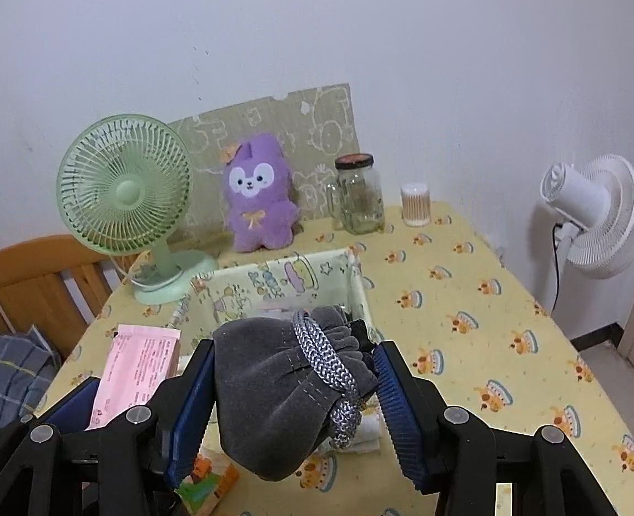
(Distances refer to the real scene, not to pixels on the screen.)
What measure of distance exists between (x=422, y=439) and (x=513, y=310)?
38.5 cm

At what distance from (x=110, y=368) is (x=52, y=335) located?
106.6cm

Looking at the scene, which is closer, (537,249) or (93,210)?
(93,210)

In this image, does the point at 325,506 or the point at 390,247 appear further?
the point at 390,247

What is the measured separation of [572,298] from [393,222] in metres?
0.79

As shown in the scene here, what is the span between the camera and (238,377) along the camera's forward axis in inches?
3.86

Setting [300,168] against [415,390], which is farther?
[300,168]

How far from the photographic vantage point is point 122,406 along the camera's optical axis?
0.406 feet

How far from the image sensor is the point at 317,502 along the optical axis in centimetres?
22.8

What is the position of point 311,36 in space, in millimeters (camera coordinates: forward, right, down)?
(575, -5, -437)

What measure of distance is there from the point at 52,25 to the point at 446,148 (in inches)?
38.37

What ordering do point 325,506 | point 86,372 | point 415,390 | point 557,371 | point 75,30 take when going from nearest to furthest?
point 415,390 → point 325,506 → point 557,371 → point 86,372 → point 75,30

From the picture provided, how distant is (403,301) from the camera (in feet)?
1.46

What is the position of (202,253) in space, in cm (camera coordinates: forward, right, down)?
(65.5, -22.6, -1.0)

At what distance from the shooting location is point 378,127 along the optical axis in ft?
2.19

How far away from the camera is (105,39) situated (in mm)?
526

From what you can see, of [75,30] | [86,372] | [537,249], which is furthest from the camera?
[537,249]

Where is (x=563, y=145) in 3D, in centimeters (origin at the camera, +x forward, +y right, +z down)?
(67.9, 64.0, -28.7)

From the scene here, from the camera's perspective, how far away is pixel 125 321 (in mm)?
515

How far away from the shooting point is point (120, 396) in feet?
0.42

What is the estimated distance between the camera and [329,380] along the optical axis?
0.313 ft

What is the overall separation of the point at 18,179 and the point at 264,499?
0.96 meters

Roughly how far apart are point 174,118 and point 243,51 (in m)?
0.20
